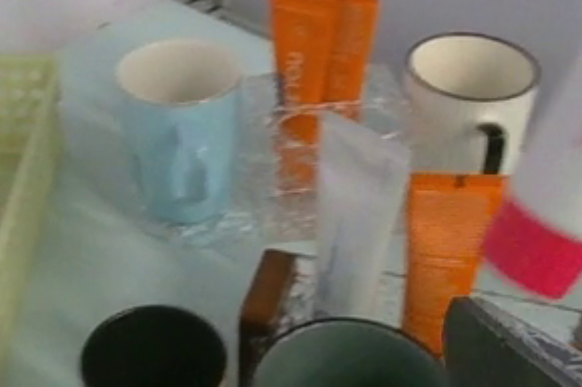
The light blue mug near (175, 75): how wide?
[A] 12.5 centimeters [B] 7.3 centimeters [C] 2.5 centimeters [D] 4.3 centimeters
B
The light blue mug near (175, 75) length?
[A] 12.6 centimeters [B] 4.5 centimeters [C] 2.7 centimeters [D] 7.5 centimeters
A
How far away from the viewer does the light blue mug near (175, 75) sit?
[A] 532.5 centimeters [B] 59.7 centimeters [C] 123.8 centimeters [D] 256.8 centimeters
B
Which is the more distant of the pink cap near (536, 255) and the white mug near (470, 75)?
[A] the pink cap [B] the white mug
B
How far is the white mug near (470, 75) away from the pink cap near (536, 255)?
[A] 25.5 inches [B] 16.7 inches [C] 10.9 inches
B
